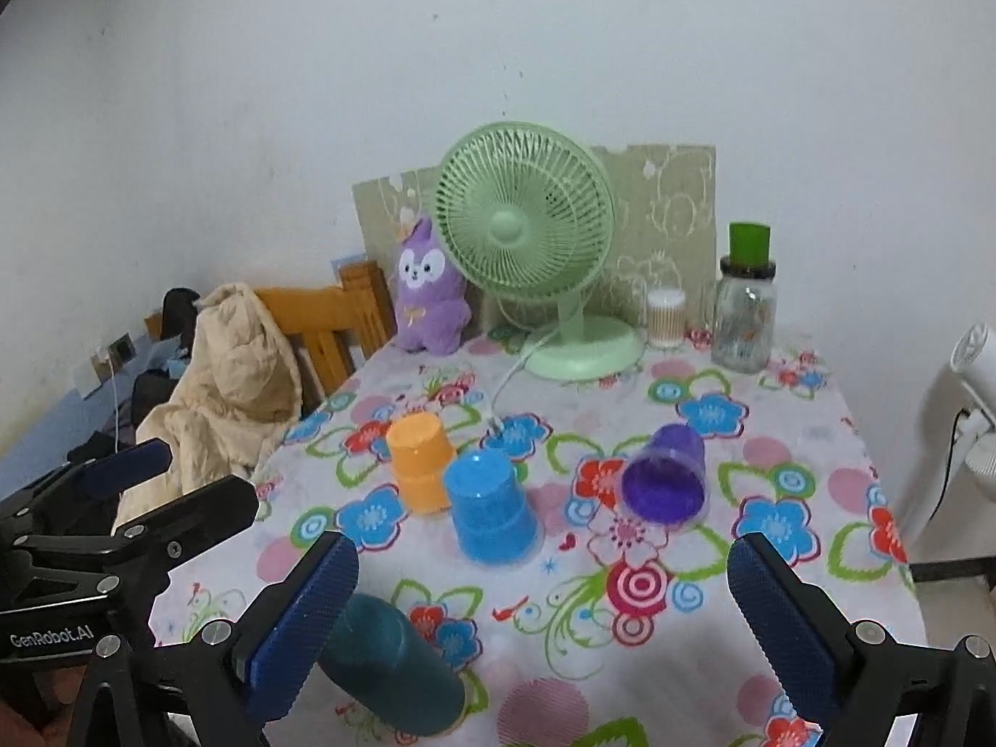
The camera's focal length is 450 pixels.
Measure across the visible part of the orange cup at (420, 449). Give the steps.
Actual span ~ 9.1 cm
Opposite edges: (412, 413), (436, 511)
Apparent span = sqrt((436 - 412)**2 + (511 - 413)**2) = 101 px
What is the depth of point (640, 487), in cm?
37.0
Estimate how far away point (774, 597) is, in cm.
8.2
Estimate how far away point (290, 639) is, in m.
0.069
